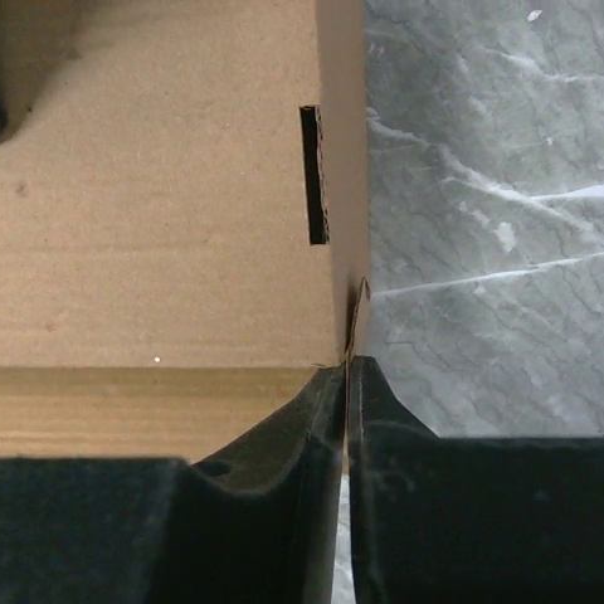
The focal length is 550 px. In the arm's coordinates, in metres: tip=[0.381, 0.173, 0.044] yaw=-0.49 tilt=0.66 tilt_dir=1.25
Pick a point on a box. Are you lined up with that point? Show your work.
Box: pixel (96, 277)
Spot straight below the gripper: (367, 334)
Offset right in the picture ≈ -0.059 m
Offset up in the picture ≈ 0.028 m
Picture right, in the arm's axes = (cos(yaw), sin(yaw)) = (cos(-0.49), sin(-0.49)) = (0.882, -0.471)
Picture up, in the arm's axes = (-sin(yaw), cos(yaw)) = (0.471, 0.882)
Move = offset right · picture right + offset up · picture up = -0.059 · (0.882, -0.471) + 0.028 · (0.471, 0.882) = (-0.039, 0.052) m
Target = tip + move = (0.381, 0.173) + (-0.039, 0.052) = (0.342, 0.225) m
Distance to move = √((-0.039)² + 0.052²) = 0.065 m
Lined up (within 0.02 m)? 0.065 ≥ 0.02, so no
